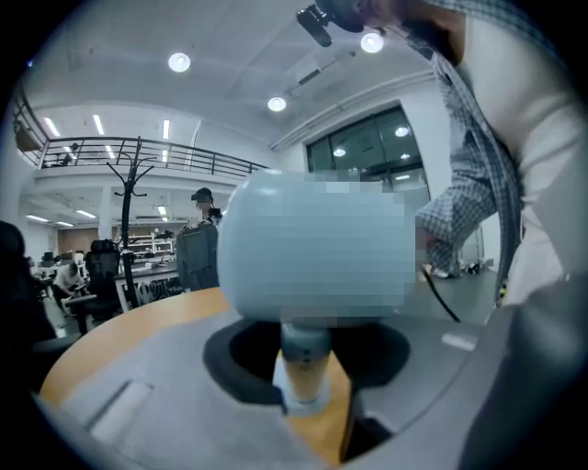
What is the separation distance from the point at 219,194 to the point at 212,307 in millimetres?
3369

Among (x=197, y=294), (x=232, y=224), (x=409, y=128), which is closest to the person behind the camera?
(x=232, y=224)

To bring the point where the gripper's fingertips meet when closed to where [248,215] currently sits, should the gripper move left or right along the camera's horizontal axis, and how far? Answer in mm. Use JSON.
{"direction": "left", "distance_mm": 27}

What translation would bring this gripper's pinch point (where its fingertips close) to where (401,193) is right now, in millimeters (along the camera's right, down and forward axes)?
(2463, -1027, 2681)

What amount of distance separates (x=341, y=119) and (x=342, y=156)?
1.044 metres

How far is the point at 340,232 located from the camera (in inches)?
2.00

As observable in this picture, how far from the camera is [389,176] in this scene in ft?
9.302

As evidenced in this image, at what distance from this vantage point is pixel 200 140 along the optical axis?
284.3 cm

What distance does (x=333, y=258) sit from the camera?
0.050 m

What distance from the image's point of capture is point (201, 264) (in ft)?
3.728

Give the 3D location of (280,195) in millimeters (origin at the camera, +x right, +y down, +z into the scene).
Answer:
(-7, -15, 54)

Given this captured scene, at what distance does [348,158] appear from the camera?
11.484ft

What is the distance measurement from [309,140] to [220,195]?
3192 millimetres

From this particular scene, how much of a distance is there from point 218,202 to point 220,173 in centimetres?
85.2

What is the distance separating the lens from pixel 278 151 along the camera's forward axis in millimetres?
4707

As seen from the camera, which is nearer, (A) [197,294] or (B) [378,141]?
(A) [197,294]

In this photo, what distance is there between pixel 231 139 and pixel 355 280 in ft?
15.975

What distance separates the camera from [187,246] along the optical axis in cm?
108.7

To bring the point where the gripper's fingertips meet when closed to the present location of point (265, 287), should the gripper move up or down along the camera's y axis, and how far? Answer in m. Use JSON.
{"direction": "up", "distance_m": 0.031}

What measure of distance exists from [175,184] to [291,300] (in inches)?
144.26

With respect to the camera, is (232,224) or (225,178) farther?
(225,178)

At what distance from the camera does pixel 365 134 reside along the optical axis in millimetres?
3071

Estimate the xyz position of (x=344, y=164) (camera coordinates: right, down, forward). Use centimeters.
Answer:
(132.6, -198.0, 360.7)

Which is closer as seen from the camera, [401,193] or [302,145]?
[401,193]

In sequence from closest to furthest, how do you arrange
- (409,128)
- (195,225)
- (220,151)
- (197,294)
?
(197,294)
(195,225)
(409,128)
(220,151)

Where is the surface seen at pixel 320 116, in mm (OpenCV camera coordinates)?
(628, -3299, 3150)

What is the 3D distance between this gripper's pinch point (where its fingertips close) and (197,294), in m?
0.757
